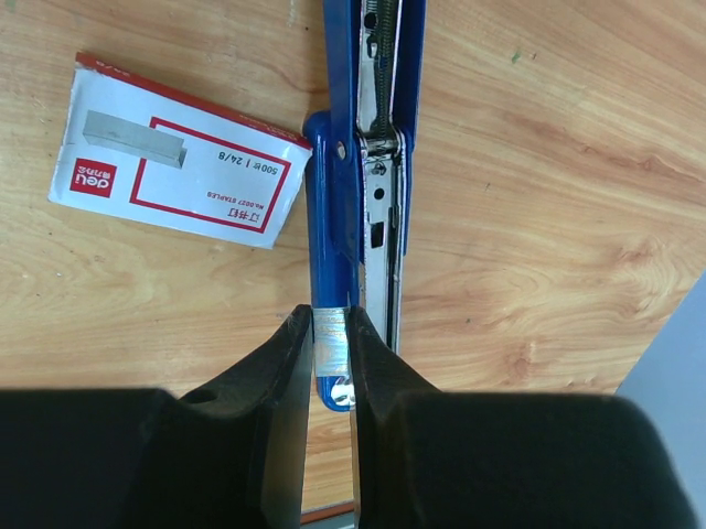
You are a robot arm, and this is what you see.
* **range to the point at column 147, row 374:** 17.4cm.
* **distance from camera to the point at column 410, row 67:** 12.4cm.
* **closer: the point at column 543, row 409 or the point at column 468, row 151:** The point at column 543, row 409.
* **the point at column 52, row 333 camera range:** 14.9cm.
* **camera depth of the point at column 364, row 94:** 12.5cm.
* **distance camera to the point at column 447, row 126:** 17.1cm.
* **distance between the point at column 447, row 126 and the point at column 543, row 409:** 15.5cm.
